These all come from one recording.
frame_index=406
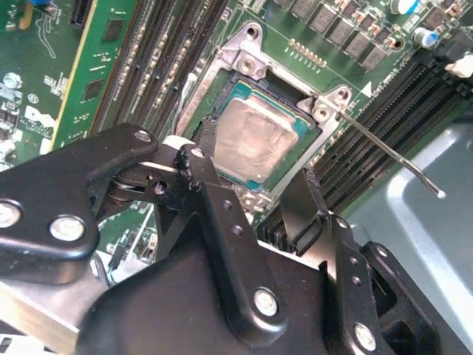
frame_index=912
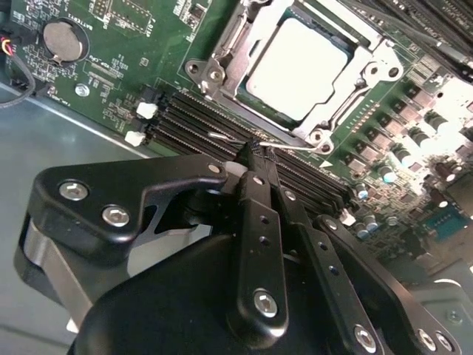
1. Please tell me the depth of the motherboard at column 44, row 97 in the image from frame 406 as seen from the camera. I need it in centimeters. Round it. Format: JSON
{"answer_cm": 15}
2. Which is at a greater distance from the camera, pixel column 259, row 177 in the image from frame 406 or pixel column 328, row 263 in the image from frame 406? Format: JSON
{"answer": "pixel column 259, row 177 in the image from frame 406"}
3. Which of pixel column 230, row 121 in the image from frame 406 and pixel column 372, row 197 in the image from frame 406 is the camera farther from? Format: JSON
{"answer": "pixel column 372, row 197 in the image from frame 406"}
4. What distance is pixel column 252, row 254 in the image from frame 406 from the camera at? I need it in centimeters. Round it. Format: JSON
{"answer_cm": 7}
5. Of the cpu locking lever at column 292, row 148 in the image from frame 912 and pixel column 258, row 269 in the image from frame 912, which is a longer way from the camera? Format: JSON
{"answer": "cpu locking lever at column 292, row 148 in the image from frame 912"}
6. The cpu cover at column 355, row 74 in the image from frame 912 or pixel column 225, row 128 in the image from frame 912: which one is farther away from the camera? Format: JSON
{"answer": "pixel column 225, row 128 in the image from frame 912"}
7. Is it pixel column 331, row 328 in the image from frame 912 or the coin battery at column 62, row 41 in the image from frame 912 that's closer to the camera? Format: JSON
{"answer": "pixel column 331, row 328 in the image from frame 912"}
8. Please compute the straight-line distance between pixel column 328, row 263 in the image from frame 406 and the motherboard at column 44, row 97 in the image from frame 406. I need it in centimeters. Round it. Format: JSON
{"answer_cm": 16}
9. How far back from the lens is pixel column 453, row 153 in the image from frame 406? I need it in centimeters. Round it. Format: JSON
{"answer_cm": 16}
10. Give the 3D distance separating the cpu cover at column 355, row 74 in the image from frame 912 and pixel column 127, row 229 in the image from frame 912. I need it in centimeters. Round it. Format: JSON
{"answer_cm": 14}
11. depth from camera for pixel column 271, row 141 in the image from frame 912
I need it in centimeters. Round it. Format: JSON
{"answer_cm": 19}
